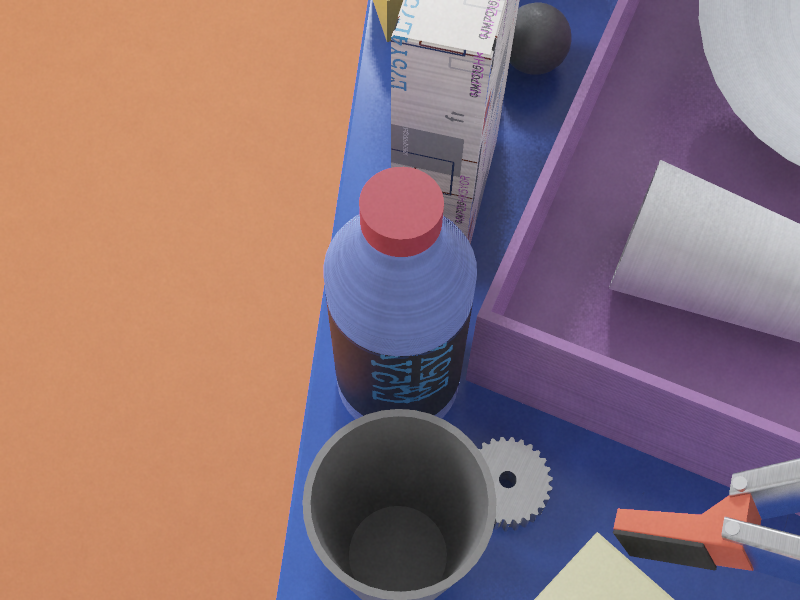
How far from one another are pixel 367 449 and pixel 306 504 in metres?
0.044

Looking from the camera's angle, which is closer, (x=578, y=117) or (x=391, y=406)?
(x=391, y=406)

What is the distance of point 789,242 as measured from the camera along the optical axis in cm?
46.9

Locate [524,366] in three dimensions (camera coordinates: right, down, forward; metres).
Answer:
(0.057, 0.030, 0.464)

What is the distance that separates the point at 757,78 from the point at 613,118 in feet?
0.264

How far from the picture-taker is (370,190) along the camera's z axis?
1.182ft

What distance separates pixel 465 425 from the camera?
0.497 meters

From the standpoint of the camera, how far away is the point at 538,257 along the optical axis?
0.535 metres

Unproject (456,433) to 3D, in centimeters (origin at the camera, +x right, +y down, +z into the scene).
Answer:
(2.2, 5.2, 39.3)

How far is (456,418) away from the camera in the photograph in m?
0.498

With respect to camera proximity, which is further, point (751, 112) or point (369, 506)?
point (751, 112)

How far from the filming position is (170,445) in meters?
1.382

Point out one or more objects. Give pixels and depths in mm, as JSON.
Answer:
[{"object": "gear", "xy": [522, 478], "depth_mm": 471}, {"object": "cup", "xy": [399, 505], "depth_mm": 474}]

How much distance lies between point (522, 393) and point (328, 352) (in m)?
0.100

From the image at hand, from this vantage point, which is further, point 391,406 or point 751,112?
point 751,112

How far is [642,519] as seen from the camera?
0.330 meters

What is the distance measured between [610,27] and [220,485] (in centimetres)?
99.3

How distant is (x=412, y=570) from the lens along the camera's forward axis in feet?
1.516
